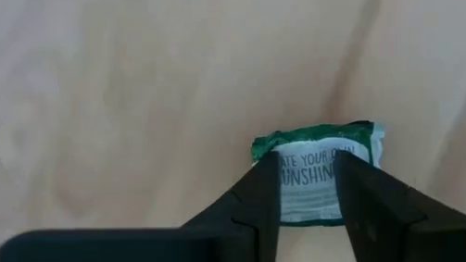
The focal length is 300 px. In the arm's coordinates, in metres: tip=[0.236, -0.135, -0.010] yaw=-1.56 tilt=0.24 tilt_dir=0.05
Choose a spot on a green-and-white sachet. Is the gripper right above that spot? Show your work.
Green-and-white sachet: pixel (317, 173)
Spot straight below the gripper: (305, 159)
Gap right in the picture ~ 0.005 m
Gap up in the picture ~ -0.004 m
Picture right, in the arm's axes = (cos(yaw), sin(yaw)) = (cos(-1.56), sin(-1.56)) = (0.011, -1.000)
Picture up, in the arm's axes = (-sin(yaw), cos(yaw)) = (1.000, 0.011)
Move = gap right * picture right + gap up * picture up = 0.005 * (0.011, -1.000) + (-0.004) * (1.000, 0.011) = (-0.004, -0.005) m
Target = tip + move = (0.236, -0.135) + (-0.004, -0.005) = (0.232, -0.140) m
Length of the move = sqrt((-0.004)**2 + (-0.005)**2) = 0.006 m
Lined up (within 0.02 m)? 0.006 < 0.02, so yes
